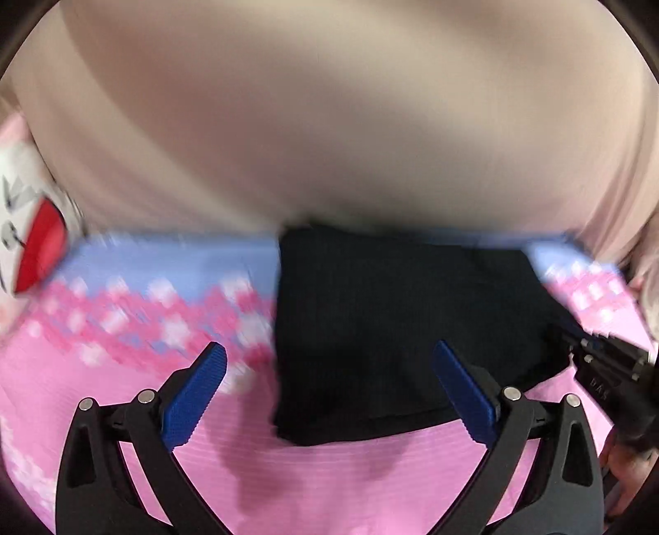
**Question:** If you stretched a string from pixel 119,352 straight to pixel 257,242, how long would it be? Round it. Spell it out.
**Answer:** twenty-four centimetres

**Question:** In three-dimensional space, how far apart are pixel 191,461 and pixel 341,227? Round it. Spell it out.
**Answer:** twenty-nine centimetres

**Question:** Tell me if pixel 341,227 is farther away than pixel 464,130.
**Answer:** yes

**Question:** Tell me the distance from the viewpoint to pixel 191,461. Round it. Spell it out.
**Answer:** fourteen centimetres

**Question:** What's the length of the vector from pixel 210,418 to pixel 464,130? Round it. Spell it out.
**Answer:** thirty-two centimetres

